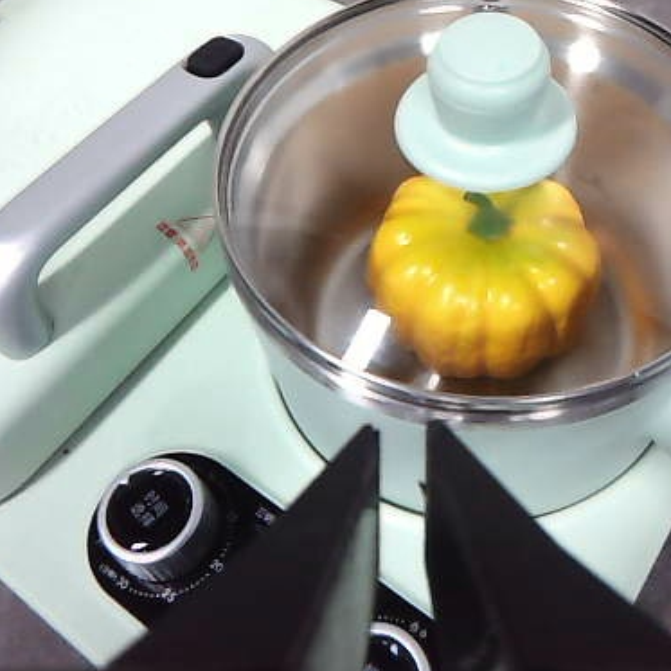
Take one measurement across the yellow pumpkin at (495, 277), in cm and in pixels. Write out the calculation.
Actual span: about 7.7 cm
Opposite edges: (367, 274), (597, 281)
Span in the image = sqrt((597 - 367)^2 + (281 - 274)^2) = 230 px
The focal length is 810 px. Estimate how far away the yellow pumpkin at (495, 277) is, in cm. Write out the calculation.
Distance from the camera = focal length * actual span / span in the image = 810 * 7.7 / 230 = 27.1 cm
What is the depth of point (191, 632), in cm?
7.1
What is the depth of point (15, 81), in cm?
34.7
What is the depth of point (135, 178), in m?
0.272
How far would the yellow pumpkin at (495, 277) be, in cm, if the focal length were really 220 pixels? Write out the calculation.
Distance from the camera = focal length * actual span / span in the image = 220 * 7.7 / 230 = 7.4 cm
